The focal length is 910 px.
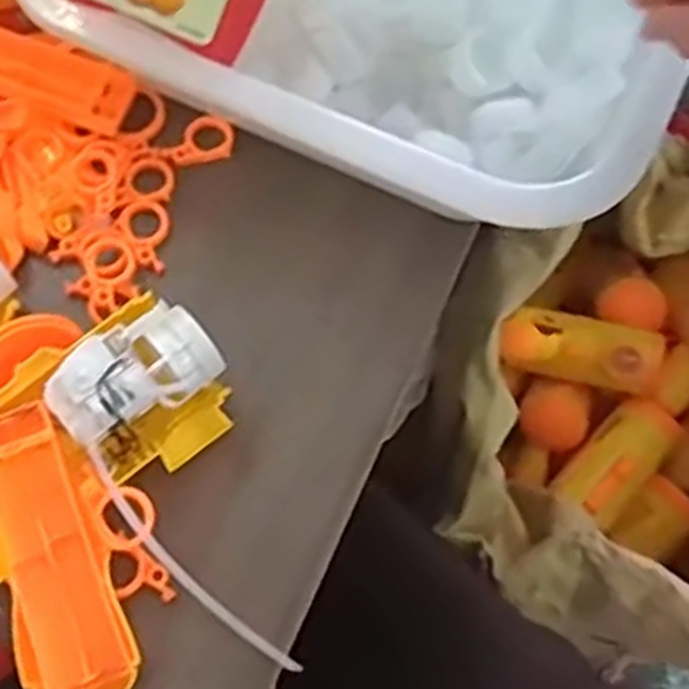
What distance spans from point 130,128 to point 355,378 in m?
0.170

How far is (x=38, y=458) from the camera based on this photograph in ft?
1.202

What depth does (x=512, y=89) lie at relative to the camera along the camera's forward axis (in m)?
0.402

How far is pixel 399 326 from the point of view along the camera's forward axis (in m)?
0.430

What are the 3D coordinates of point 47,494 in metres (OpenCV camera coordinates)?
(-0.120, 0.060, 0.366)

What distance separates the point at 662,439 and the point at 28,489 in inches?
24.83

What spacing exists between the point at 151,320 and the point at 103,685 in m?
0.140

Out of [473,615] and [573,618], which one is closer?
[473,615]

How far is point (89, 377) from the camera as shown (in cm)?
36.7

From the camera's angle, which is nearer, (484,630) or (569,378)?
(484,630)

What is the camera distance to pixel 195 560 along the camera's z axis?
0.393 metres

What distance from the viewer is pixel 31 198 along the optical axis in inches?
16.47

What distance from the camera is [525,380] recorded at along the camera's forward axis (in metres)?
0.893

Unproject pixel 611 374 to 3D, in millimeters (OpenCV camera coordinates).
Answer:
(228, 22, 832)

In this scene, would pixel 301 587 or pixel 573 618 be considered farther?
pixel 573 618

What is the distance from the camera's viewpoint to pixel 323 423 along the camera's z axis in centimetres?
42.1

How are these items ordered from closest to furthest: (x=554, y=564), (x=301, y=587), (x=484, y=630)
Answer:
(x=301, y=587)
(x=484, y=630)
(x=554, y=564)

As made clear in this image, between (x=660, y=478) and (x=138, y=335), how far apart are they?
61.3 centimetres

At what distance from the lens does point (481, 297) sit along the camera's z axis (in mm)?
749

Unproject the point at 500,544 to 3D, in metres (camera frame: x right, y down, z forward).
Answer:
(0.121, 0.155, 0.773)

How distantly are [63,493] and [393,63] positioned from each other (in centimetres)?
24.6

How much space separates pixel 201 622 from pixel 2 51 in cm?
28.4

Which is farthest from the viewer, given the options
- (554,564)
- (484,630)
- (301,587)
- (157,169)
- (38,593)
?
(554,564)
